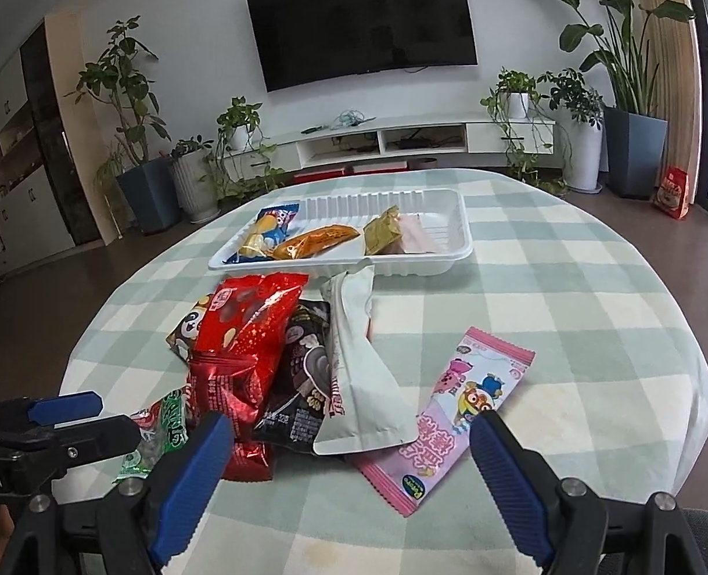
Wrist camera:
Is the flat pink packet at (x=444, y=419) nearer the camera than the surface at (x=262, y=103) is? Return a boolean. true
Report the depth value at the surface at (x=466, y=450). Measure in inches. The camera is 6.6 inches from the surface at (x=466, y=450).
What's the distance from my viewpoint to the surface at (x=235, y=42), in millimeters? 1865 millimeters or so.
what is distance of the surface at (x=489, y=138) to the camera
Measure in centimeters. Maybe 180.1 centimeters.
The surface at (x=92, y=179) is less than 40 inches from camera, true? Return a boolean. false
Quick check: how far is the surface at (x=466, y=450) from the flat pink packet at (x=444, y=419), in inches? approx 1.0 inches
